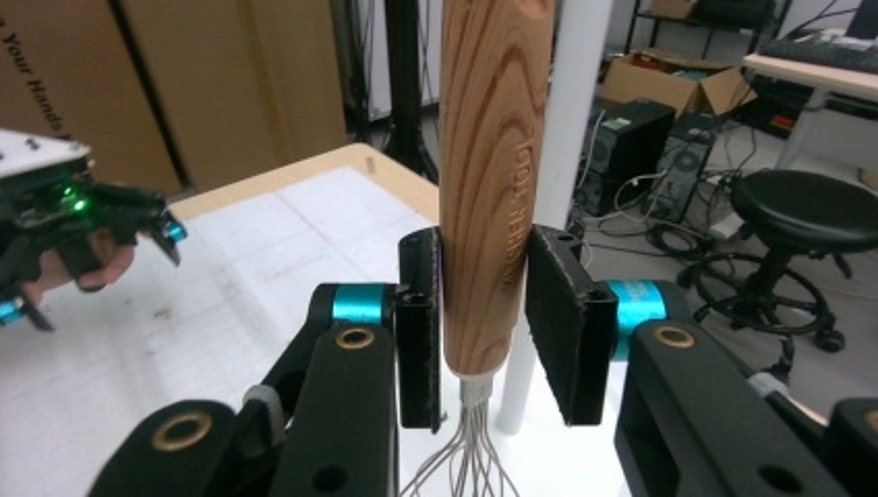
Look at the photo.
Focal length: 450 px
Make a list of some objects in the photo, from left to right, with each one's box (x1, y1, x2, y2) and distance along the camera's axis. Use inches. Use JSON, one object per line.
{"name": "large brown cardboard box", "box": [0, 0, 180, 195], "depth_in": 58.3}
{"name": "white desk", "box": [0, 145, 625, 497], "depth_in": 18.6}
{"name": "large brown cardboard box", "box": [118, 0, 346, 191], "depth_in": 70.4}
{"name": "black computer tower", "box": [574, 99, 675, 215], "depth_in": 63.9}
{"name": "open cardboard box", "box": [601, 50, 756, 118], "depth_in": 86.5}
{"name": "black metal shelf", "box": [625, 0, 791, 58], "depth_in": 92.7}
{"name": "black computer tower", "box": [644, 112, 723, 224], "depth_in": 61.4}
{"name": "black round stool", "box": [677, 170, 878, 375], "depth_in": 39.8}
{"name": "white desk", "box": [743, 54, 878, 168], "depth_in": 46.0}

